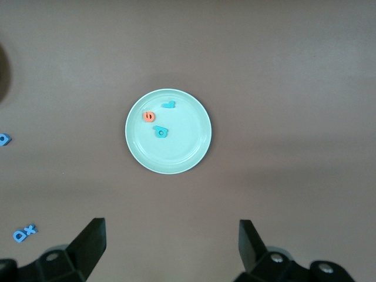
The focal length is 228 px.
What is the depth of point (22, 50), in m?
0.516
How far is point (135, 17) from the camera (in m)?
0.502
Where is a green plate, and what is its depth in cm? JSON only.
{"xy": [177, 154], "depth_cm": 55.5}
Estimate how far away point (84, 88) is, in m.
0.531
